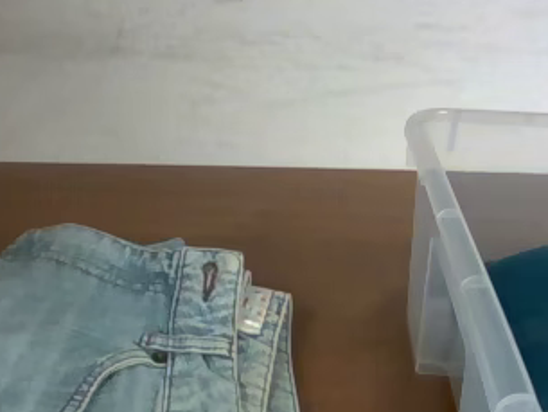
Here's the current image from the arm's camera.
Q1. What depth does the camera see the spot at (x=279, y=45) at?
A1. Somewhere near 58.4 centimetres.

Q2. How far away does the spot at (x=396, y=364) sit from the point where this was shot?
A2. 36.4 centimetres or so.

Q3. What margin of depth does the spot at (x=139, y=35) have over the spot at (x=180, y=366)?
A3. About 27.6 centimetres.

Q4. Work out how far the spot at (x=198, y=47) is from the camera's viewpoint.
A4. 58.5 centimetres or so.

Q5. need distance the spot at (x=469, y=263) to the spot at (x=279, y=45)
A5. roughly 41.6 centimetres

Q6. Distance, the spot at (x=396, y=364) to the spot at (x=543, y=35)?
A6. Close to 38.1 centimetres.

